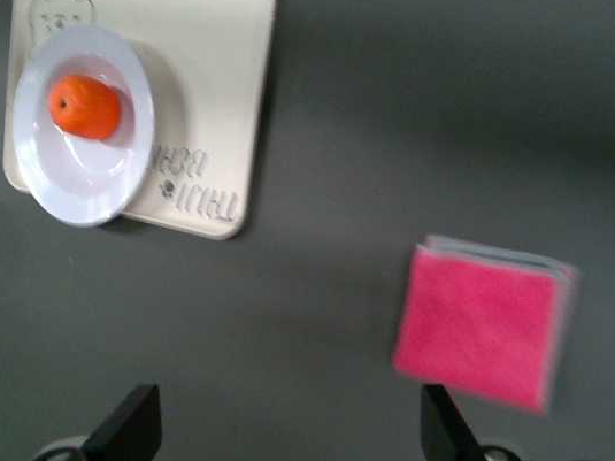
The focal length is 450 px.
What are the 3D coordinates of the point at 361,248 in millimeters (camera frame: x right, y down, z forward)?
(50, 17, 409)

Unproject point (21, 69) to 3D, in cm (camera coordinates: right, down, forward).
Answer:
(-37.4, -21.0, 58.6)

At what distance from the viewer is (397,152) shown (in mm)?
393

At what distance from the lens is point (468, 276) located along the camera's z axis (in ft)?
1.161

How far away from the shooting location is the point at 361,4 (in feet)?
1.317

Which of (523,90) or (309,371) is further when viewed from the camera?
(309,371)

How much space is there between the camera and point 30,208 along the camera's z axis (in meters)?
0.594

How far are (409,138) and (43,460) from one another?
349 mm

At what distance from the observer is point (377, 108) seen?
0.399 meters

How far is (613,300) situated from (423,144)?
19.0 cm

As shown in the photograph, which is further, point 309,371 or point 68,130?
point 68,130

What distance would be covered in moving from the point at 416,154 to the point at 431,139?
1.7 cm

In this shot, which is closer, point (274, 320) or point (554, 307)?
point (554, 307)

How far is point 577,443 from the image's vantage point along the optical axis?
1.125 ft

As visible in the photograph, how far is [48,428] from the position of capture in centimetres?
59.6

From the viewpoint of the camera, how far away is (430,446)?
0.134 metres

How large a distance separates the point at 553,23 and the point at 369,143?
0.547 ft

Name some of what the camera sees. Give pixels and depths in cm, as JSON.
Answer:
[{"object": "orange", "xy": [86, 106], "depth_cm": 47.8}, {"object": "plate", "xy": [68, 189], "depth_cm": 54.3}]
